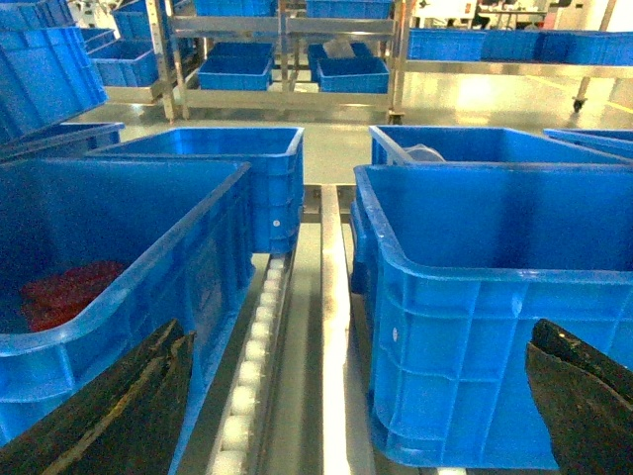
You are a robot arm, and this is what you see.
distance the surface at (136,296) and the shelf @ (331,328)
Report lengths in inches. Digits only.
9.9

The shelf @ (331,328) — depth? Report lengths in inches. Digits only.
17.6

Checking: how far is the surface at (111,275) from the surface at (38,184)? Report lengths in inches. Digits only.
7.7

